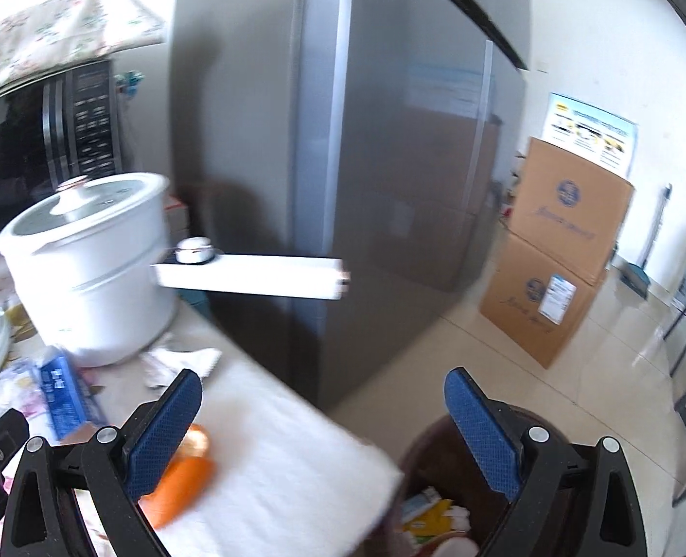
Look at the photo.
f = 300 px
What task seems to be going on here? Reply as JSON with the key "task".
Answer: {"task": "clearing rubbish from the table into the bin"}
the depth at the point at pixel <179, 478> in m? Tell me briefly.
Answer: That's 0.168 metres.
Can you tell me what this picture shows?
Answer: A two-fingered gripper hovers in a home with a cluttered table, a white pot, a grey fridge, a waste bin and stacked cardboard boxes.
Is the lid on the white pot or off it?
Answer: On the pot
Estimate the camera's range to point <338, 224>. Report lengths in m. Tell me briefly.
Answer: Point <338, 224> sits about 0.338 metres away.
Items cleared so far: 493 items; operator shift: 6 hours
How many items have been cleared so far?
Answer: 493 items
